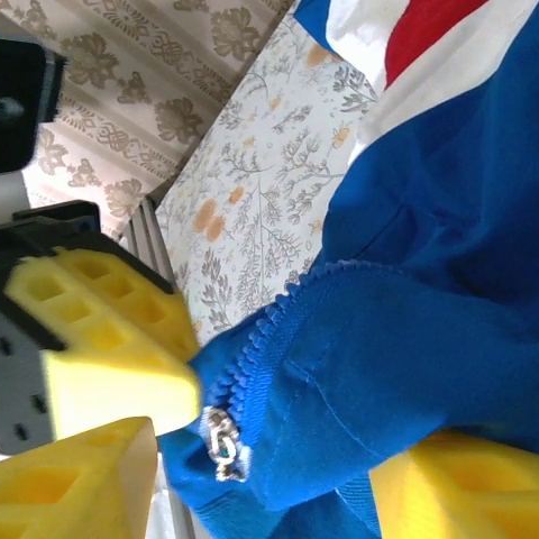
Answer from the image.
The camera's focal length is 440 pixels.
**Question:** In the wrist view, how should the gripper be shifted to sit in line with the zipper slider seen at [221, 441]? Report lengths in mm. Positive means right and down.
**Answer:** [-10, +11]

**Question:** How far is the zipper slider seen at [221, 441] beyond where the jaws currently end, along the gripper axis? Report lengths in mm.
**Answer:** 9

